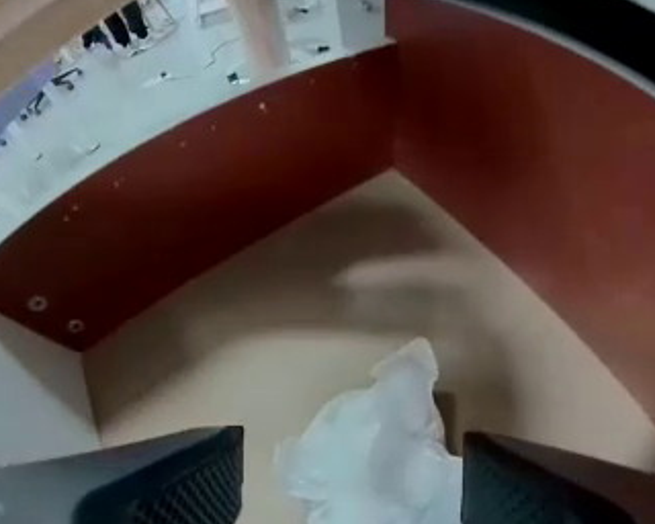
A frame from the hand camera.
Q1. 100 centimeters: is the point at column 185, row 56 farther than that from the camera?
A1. yes

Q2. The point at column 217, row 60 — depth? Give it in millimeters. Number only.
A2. 1544

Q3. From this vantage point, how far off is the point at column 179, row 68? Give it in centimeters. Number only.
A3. 161.2

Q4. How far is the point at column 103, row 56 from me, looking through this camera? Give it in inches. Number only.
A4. 86.1

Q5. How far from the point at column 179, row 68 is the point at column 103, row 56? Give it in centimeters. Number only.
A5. 143.1

